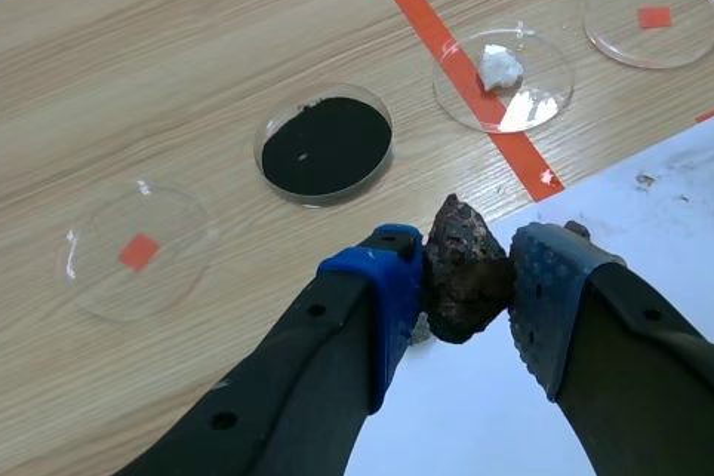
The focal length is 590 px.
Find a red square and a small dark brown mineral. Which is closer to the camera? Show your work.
Red square: pixel (139, 251), depth: about 34.9 cm
Small dark brown mineral: pixel (465, 266), depth: about 13.2 cm
Depths: 13.2 < 34.9
Closer to the camera: small dark brown mineral
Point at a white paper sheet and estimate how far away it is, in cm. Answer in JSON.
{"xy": [470, 473], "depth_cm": 27.4}
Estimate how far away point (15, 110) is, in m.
0.414
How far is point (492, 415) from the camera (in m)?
0.286
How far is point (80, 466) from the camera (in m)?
0.294
